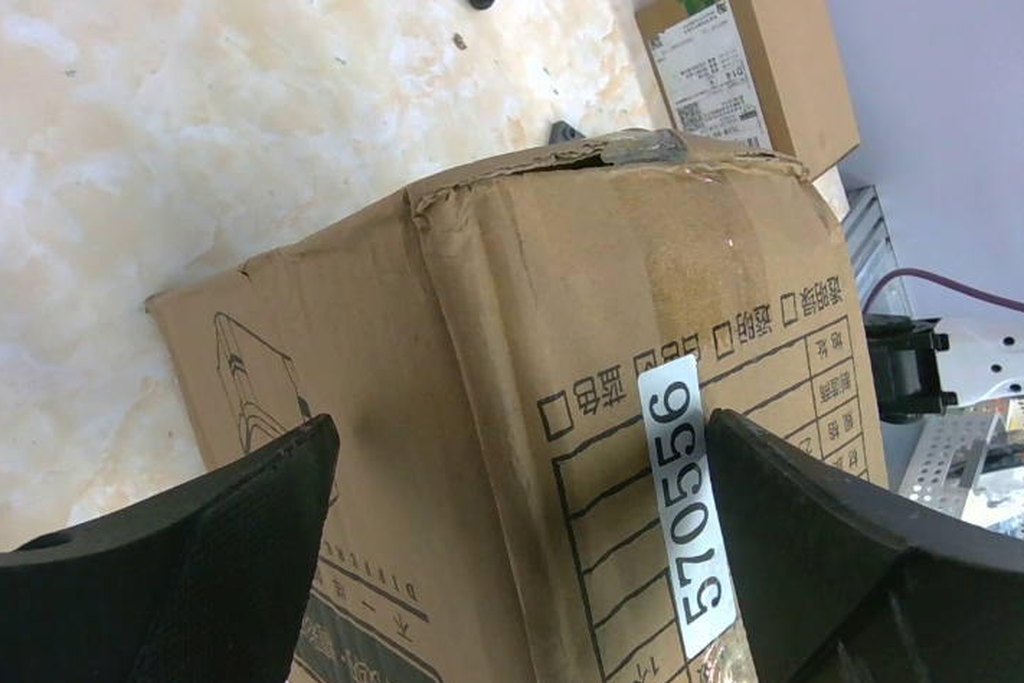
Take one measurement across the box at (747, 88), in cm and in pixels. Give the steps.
Real size ≈ 15.8 cm
Edge pixels: (661, 88), (847, 88)
Size in pixels = 847 − 661 = 186 px
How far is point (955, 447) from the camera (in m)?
0.772
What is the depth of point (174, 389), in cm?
29.0
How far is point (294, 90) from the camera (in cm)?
33.0
